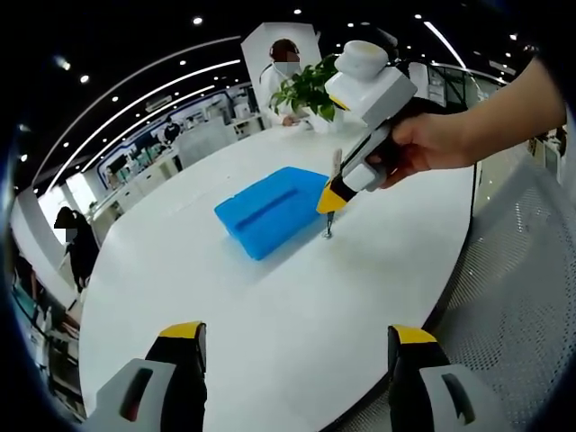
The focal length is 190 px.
Tell me if the spot at column 167, row 159 is nearer to the camera than 4 m. True or false?
Answer: True
Can you tell me whether the spot at column 358, row 130 or the spot at column 337, row 327 is closer to the camera?
Answer: spot at column 337, row 327
What is the distance between the spot at column 453, row 284 and the spot at column 167, row 159, measured point to point in metres? Leave out the unit.
Answer: 2.724
Say the depth of the spot at column 225, row 384. Report lengths in metres. Leave out the unit.
Answer: 0.142
